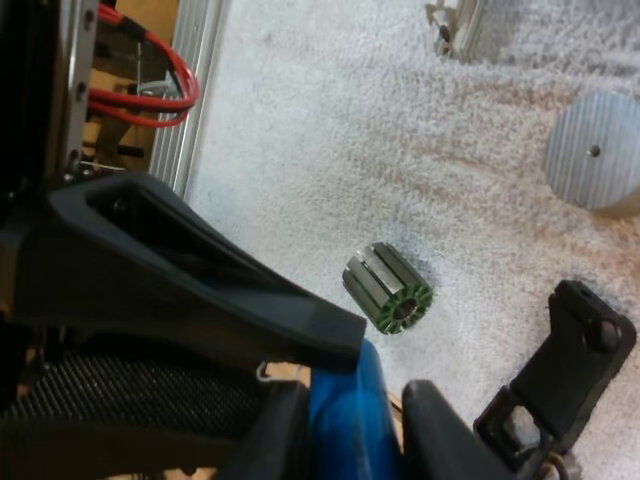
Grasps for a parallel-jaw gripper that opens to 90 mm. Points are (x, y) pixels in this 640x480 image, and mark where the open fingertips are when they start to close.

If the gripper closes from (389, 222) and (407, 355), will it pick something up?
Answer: Yes

